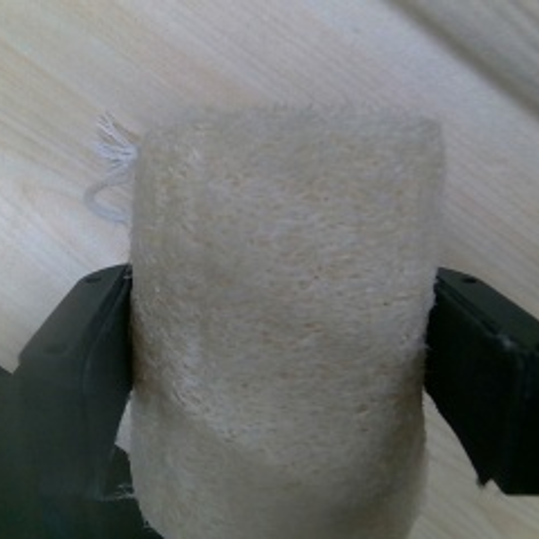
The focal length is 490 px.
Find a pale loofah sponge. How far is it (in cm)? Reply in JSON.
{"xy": [286, 209], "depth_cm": 7.1}
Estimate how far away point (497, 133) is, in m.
0.139
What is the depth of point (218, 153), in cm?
7.1
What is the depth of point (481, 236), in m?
0.149
